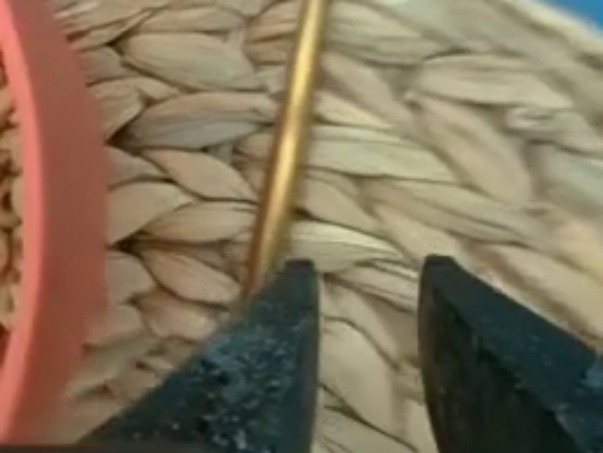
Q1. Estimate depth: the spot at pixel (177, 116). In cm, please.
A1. 17.2 centimetres.

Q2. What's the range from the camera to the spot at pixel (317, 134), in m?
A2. 0.167 metres.

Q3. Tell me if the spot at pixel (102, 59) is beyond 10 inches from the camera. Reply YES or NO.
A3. NO.

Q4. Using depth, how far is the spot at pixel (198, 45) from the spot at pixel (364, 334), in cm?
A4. 7.4 centimetres.

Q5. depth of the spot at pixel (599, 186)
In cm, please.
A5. 15.6 centimetres.

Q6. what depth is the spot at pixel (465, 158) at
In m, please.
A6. 0.161 metres.

